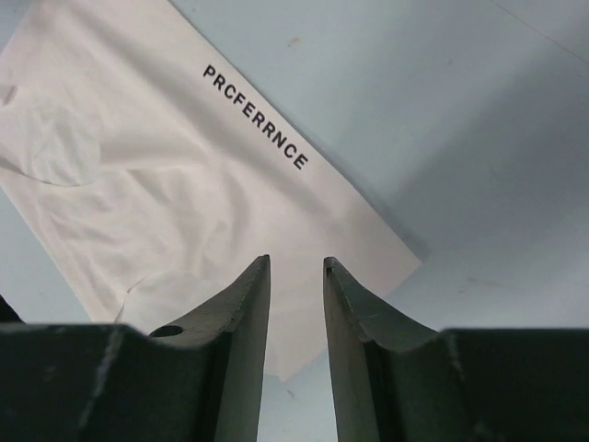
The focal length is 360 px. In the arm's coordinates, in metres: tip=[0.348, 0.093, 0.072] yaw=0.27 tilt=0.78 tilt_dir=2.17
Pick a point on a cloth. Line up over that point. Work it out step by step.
Cloth: at (154, 174)
Going straight down, the gripper lands at: (328, 237)
Offset right in the image ≈ -0.116 m
Offset up in the image ≈ 0.035 m
Image right, in the arm's axes = (cos(yaw), sin(yaw)) = (cos(0.27), sin(0.27)) = (0.964, 0.267)
Image up, in the arm's axes = (-sin(yaw), cos(yaw)) = (-0.267, 0.964)
Move = offset right * image right + offset up * image up = -0.116 * (0.964, 0.267) + 0.035 * (-0.267, 0.964) = (-0.121, 0.003) m
Target = tip + move = (0.348, 0.093) + (-0.121, 0.003) = (0.227, 0.096) m
Distance to move = sqrt((-0.121)^2 + 0.003^2) = 0.121 m
Lined up before moving (within 0.02 m)? 0.121 >= 0.02, so no
